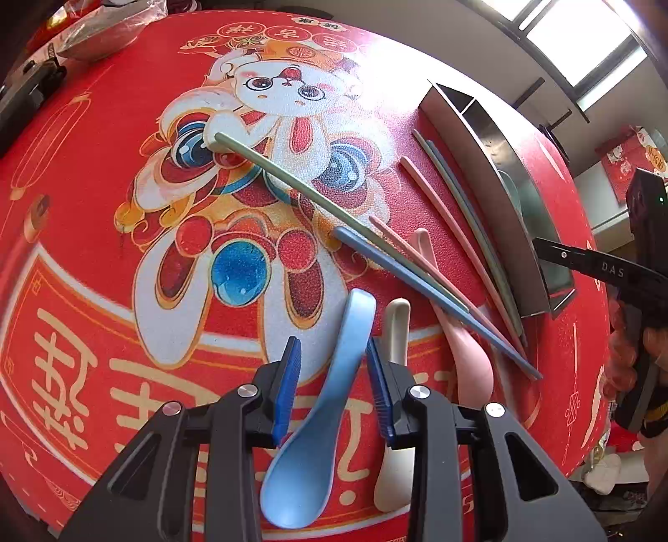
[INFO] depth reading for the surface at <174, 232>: 5.3 inches
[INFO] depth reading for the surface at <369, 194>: 7.2 inches
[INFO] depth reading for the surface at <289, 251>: 6.0 inches
